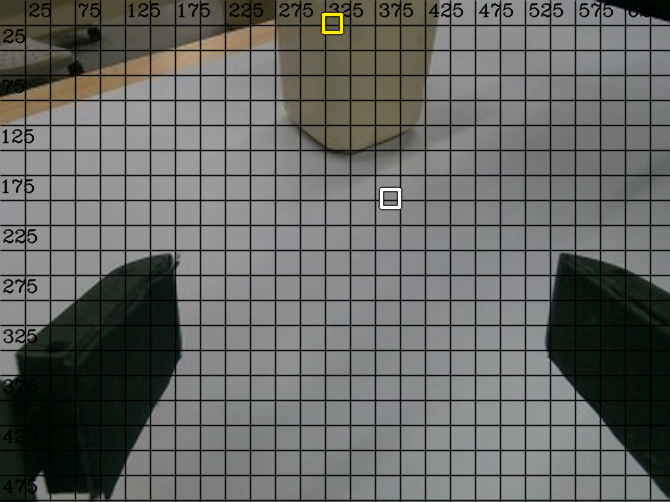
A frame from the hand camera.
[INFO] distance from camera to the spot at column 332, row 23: 0.24 m
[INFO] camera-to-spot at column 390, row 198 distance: 0.28 m
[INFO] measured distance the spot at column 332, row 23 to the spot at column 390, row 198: 0.10 m
